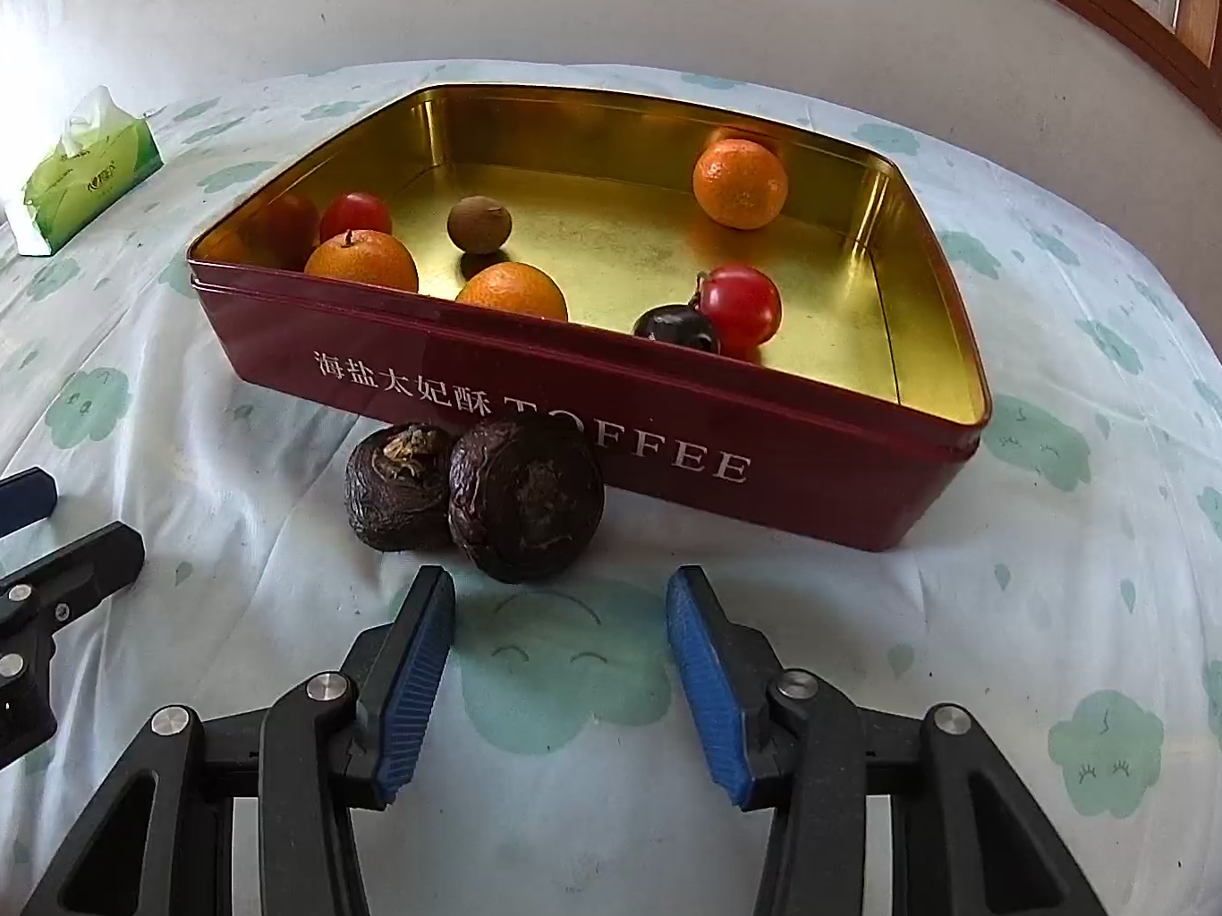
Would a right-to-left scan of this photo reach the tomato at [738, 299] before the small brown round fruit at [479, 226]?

Yes

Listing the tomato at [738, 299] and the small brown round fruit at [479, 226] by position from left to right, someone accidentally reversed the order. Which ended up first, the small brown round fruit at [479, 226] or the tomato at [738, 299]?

The tomato

